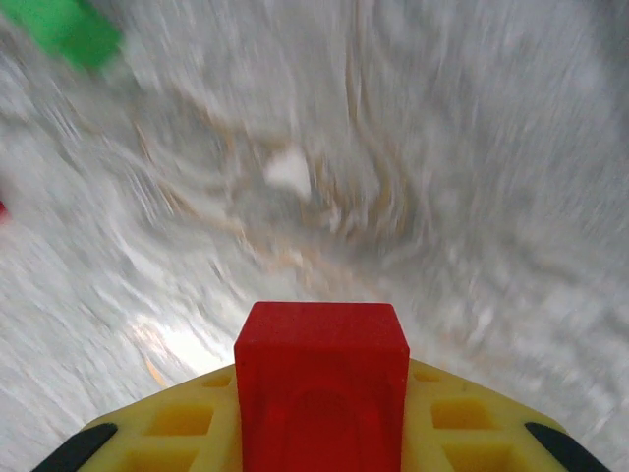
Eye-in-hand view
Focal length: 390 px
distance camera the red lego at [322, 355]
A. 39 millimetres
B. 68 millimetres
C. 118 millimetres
B

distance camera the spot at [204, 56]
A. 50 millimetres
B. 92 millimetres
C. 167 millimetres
C

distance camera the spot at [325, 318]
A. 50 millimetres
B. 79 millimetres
B

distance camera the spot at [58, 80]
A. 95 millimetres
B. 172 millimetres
B

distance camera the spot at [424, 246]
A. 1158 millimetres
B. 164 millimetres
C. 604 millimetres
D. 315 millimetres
B

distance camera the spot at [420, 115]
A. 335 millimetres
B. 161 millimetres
B

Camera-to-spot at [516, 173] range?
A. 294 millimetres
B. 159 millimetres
B

